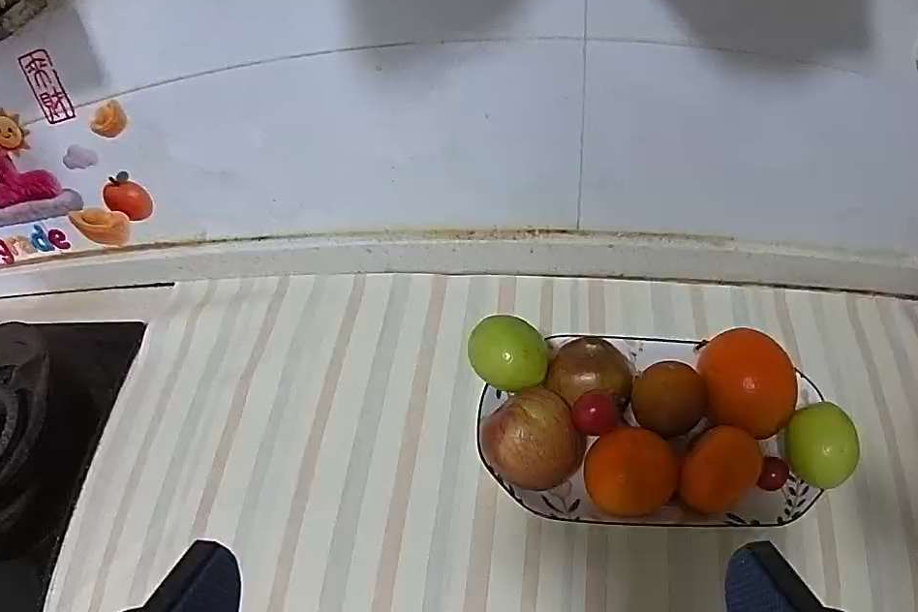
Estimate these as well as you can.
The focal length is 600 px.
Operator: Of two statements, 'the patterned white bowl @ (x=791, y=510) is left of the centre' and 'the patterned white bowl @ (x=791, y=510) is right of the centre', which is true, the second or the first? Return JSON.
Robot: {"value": "the second"}
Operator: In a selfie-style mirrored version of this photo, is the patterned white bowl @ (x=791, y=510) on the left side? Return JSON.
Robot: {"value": "yes"}
